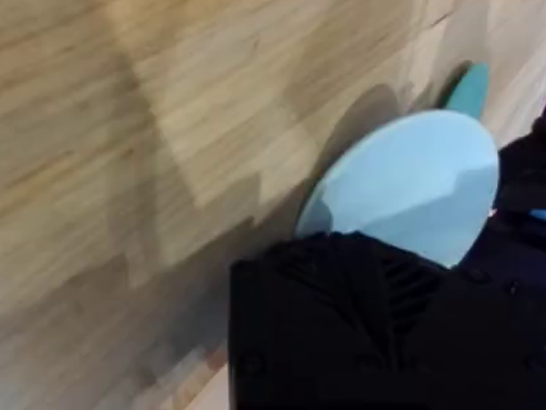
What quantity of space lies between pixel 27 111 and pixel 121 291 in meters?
0.058

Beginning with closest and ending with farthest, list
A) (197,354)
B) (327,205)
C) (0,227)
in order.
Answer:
(0,227) < (197,354) < (327,205)

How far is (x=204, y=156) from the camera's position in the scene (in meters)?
0.130

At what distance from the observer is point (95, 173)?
0.326ft

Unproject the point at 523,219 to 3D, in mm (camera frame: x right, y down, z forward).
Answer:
(1190, 68, 2384)

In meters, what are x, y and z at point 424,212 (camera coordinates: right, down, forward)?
(0.067, 0.003, 0.217)

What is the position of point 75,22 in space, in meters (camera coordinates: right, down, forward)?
(-0.037, -0.034, 0.083)

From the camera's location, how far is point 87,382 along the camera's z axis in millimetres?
123

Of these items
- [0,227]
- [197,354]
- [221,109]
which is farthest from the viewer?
[197,354]

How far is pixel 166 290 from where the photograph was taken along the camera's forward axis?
0.455 ft

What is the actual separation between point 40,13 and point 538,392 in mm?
130

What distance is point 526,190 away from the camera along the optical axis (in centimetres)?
26.3

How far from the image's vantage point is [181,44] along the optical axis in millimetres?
107

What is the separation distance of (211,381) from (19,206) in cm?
12.8

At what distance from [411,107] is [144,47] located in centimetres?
20.2

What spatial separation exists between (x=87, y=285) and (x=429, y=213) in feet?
0.521

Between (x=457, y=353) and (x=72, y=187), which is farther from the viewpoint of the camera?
(x=457, y=353)

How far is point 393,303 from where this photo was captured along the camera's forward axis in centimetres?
15.4

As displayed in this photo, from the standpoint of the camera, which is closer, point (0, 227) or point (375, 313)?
point (0, 227)

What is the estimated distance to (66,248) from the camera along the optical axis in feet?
0.329

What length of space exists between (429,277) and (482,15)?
0.754 feet

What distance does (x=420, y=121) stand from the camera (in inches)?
7.62

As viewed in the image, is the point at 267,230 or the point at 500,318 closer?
the point at 500,318
